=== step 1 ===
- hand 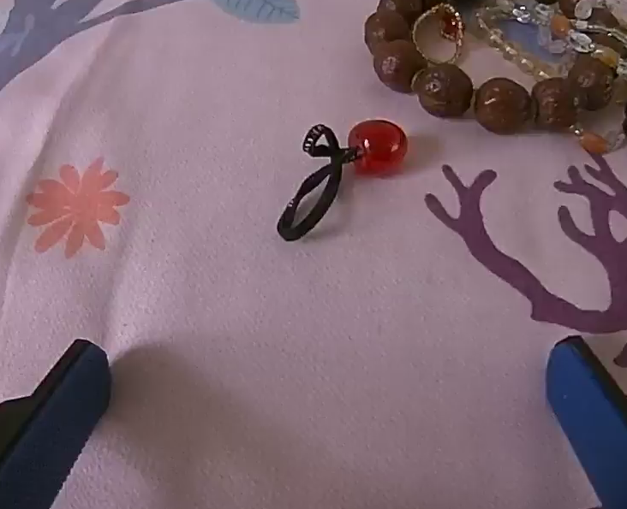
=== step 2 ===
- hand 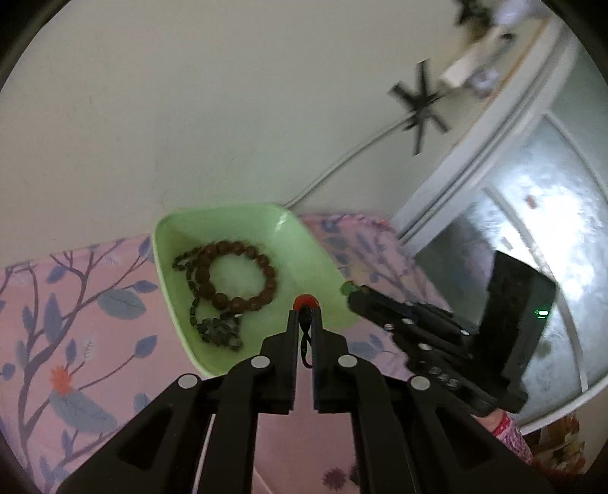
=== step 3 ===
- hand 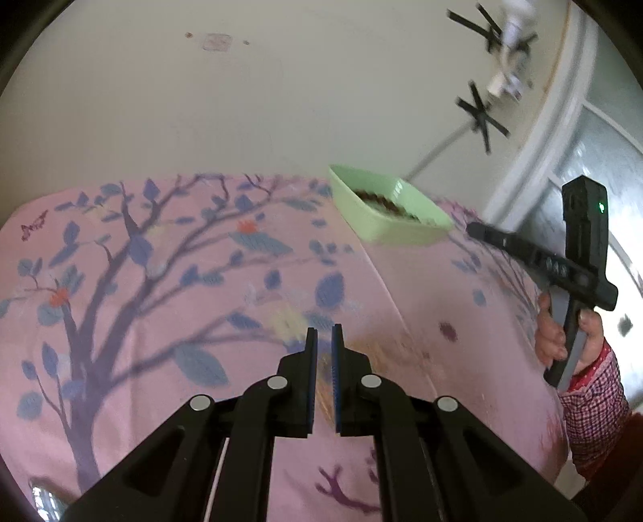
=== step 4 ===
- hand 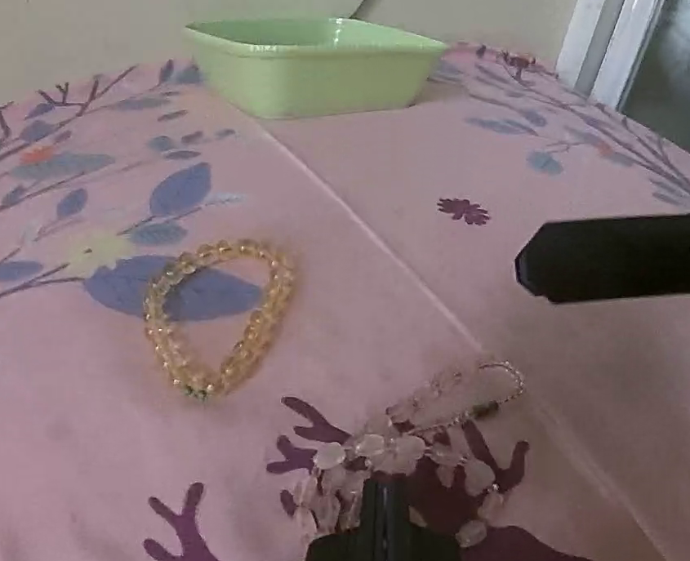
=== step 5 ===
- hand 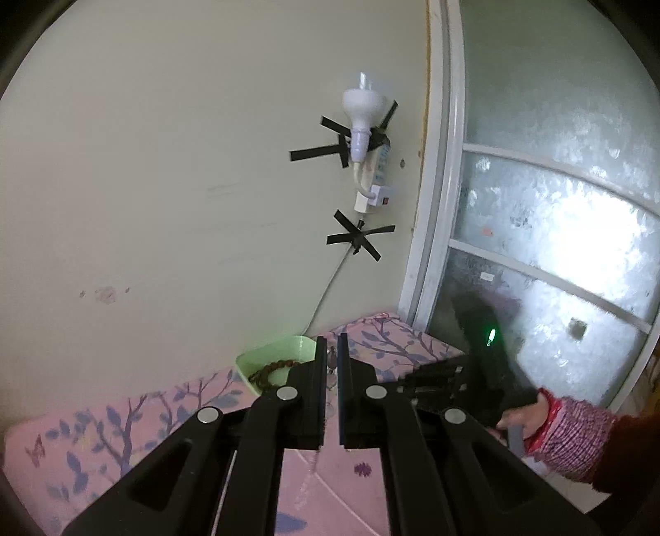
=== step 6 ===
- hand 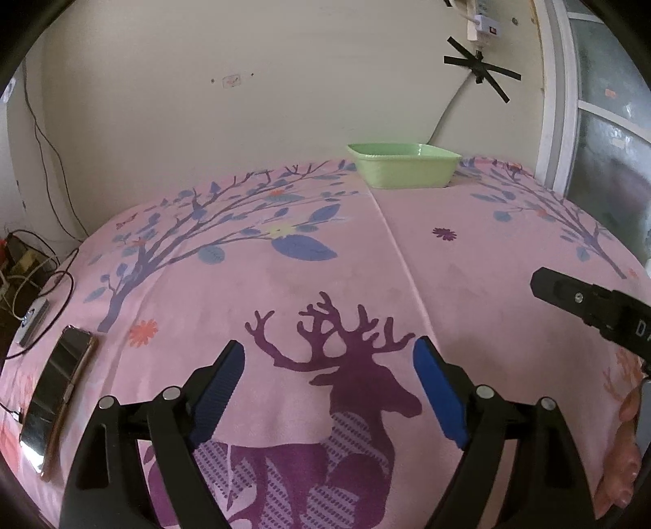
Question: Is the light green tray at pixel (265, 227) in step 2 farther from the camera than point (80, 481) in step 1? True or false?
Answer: true

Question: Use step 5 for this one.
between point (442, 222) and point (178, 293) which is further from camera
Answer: point (442, 222)

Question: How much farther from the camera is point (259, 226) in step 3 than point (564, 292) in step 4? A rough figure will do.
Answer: 183 mm

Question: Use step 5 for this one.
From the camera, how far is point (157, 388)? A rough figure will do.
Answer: 361 mm

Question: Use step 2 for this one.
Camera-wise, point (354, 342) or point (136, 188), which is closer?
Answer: point (136, 188)

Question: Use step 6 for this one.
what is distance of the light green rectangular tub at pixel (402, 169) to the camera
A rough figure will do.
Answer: 324 mm

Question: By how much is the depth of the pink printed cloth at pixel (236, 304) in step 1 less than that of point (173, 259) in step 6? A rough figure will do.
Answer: 124 mm

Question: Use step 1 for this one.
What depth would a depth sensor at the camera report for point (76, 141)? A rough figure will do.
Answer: 154 mm

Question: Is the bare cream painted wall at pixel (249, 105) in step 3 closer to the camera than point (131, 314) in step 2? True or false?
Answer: false

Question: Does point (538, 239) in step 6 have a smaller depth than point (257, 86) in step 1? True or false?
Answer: false

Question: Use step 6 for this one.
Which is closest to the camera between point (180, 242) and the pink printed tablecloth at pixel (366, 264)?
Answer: the pink printed tablecloth at pixel (366, 264)

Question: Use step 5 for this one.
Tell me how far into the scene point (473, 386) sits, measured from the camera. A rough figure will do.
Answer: 196 mm

